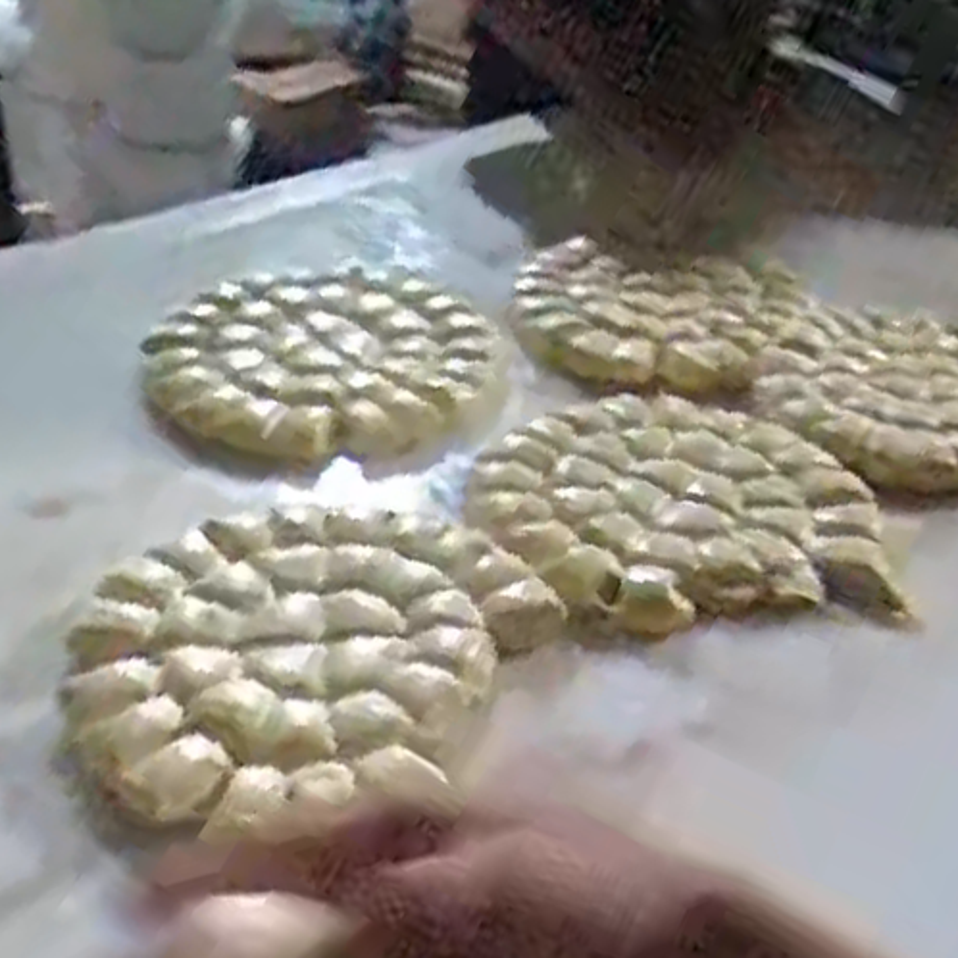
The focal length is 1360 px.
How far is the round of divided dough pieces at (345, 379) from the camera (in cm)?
109.4
